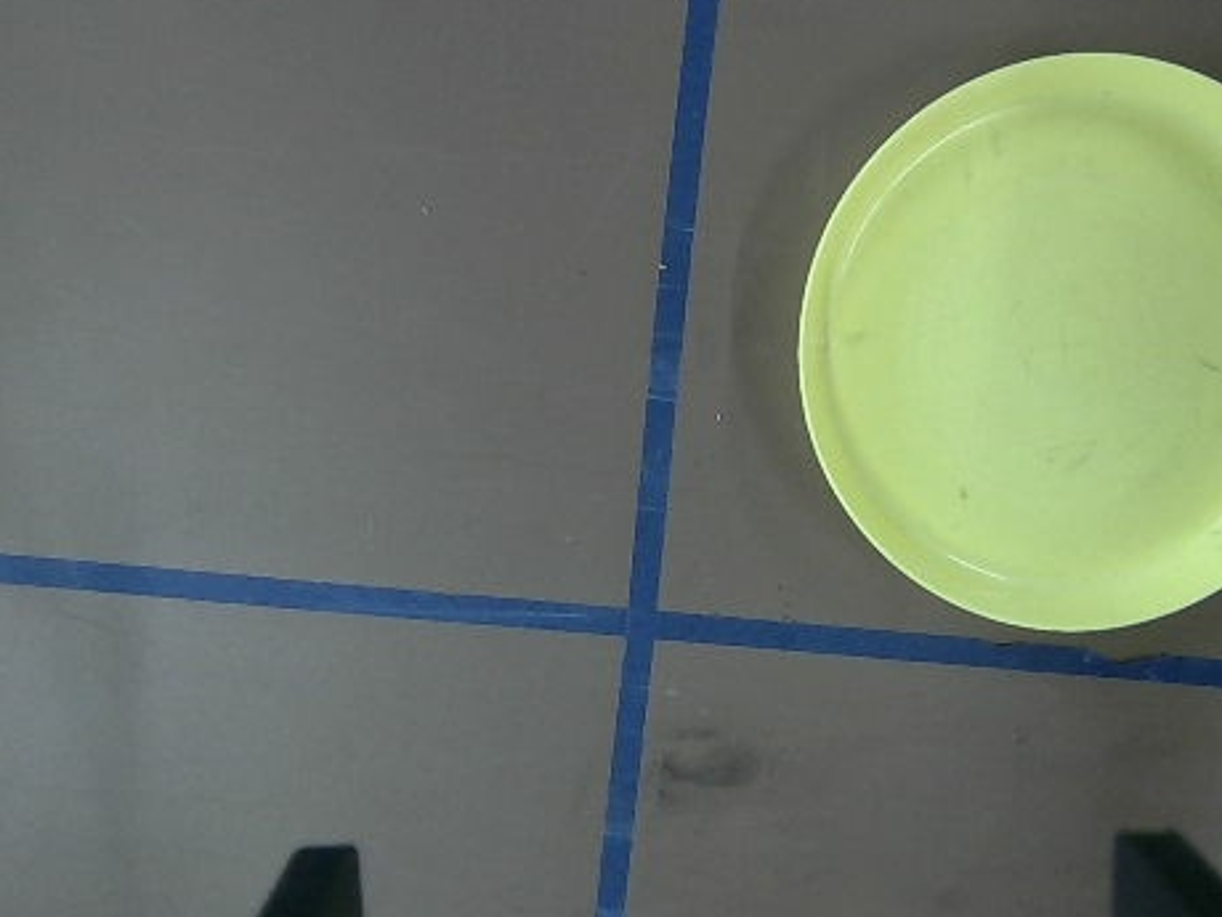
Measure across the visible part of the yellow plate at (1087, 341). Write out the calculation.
True size ≈ 18.5 cm
Opposite edges: (1082, 54), (1082, 631)
Size in pixels = 631 - 54 = 577 px
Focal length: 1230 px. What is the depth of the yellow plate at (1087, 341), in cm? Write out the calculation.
Depth = focal length · true size / size in pixels = 1230 · 18.5 / 577 = 39.4 cm
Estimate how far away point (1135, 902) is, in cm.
13.9
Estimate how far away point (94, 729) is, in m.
0.411
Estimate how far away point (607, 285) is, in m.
0.401
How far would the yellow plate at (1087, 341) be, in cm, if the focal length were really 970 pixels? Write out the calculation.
Depth = focal length · true size / size in pixels = 970 · 18.5 / 577 = 31.1 cm
